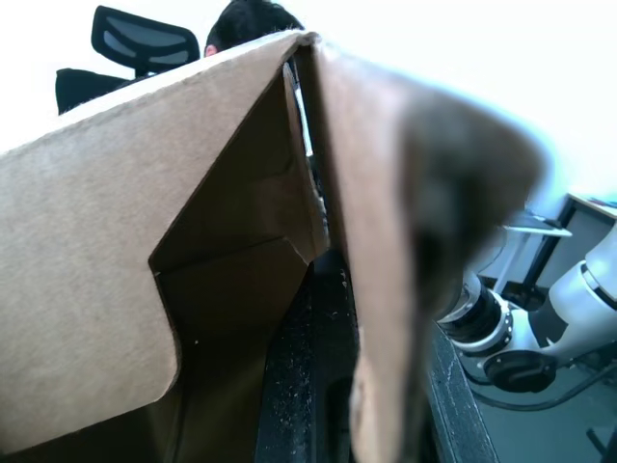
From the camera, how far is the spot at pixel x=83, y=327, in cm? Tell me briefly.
That's 6.1 cm.

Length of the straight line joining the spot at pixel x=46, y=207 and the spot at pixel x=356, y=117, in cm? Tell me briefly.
Somewhere around 5.1 cm.

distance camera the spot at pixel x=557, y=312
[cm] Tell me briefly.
32.5 cm from the camera.

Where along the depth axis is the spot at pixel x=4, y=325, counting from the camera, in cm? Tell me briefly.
Its depth is about 6.0 cm.

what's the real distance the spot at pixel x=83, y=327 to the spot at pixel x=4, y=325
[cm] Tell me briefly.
Around 1.2 cm.

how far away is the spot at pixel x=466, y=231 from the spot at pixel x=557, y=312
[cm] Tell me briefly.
About 33.4 cm apart.

